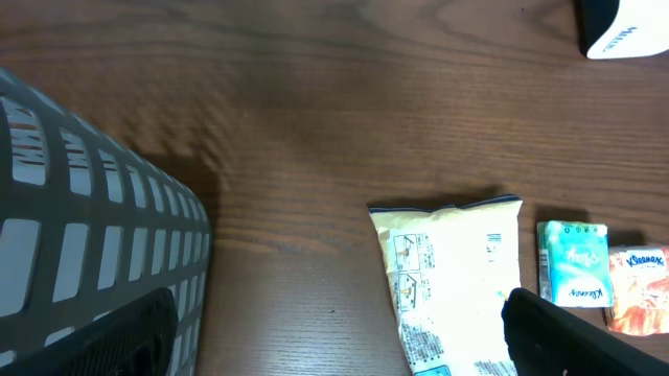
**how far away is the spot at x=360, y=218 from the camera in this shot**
About 328 mm.

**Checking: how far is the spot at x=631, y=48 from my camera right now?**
About 334 mm.

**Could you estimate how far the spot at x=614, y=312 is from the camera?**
About 296 mm.

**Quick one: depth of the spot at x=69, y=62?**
About 349 mm.

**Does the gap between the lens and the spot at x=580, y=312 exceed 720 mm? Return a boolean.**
False

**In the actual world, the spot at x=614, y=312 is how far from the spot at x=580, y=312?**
About 26 mm.

